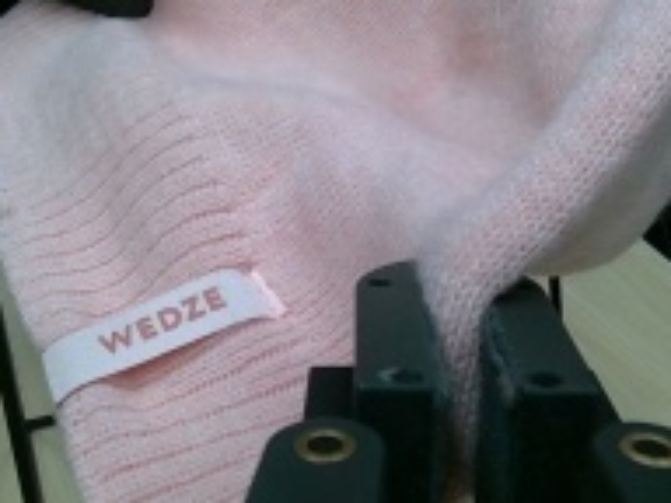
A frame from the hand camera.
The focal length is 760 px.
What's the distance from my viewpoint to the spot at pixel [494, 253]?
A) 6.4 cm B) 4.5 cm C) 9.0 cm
C) 9.0 cm
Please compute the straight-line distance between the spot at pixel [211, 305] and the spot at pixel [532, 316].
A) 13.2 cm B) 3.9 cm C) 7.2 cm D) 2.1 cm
C) 7.2 cm
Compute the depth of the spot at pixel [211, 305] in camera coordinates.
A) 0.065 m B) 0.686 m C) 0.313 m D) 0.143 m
D) 0.143 m
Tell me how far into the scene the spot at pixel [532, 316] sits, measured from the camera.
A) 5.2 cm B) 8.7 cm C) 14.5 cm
B) 8.7 cm
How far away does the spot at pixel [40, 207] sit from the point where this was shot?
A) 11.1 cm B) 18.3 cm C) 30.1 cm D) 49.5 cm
B) 18.3 cm
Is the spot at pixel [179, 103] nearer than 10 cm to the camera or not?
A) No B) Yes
A) No
